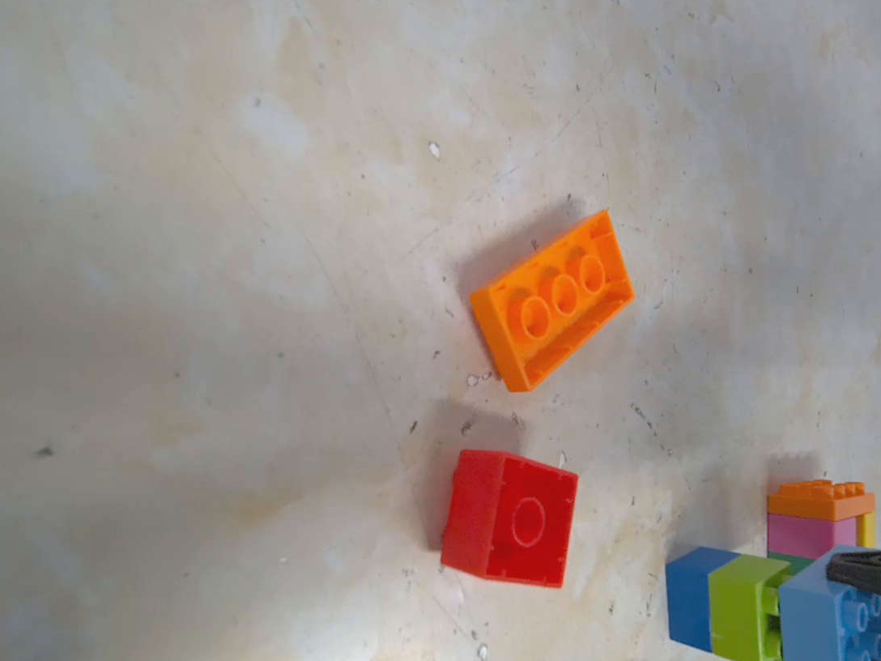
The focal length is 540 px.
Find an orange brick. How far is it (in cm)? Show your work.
Position in the image: (543, 308)
Edges: (530, 256), (585, 342)
Span in pixels = √((585 − 530)² + (342 − 256)²) = 102 px
Actual span ≈ 3.2 cm
Depth = focal length × actual span / span in pixels = 540 × 3.2 / 102 = 16.9 cm
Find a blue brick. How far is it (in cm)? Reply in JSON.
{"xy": [840, 625], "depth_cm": 18.5}
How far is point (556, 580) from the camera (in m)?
0.156
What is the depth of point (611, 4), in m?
0.210
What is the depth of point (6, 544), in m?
0.099
